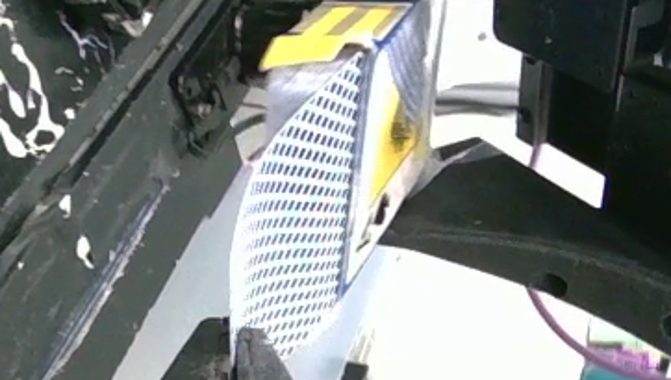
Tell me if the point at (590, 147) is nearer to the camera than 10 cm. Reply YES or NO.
NO

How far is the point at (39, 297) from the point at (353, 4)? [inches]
12.1 in

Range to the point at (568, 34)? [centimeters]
22.4 cm

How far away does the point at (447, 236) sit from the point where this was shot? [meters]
0.221 m

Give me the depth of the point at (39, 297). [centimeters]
42.5 cm

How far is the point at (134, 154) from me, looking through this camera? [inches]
19.8 in

